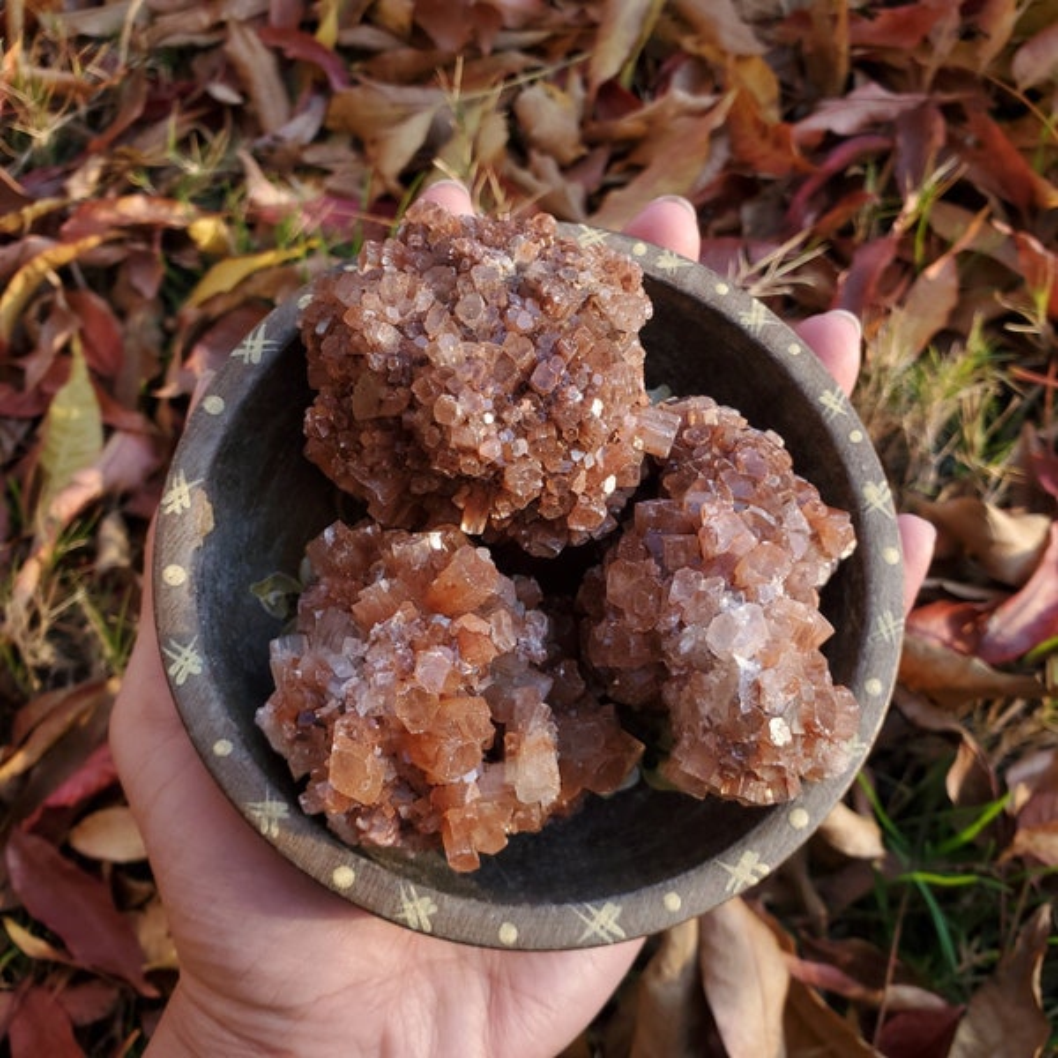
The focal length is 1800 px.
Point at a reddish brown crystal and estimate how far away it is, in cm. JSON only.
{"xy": [725, 612], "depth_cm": 30.5}
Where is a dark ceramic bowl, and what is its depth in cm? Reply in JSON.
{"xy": [614, 836], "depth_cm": 34.7}
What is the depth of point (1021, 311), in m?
0.46
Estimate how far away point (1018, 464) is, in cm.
45.4
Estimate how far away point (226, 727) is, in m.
0.32
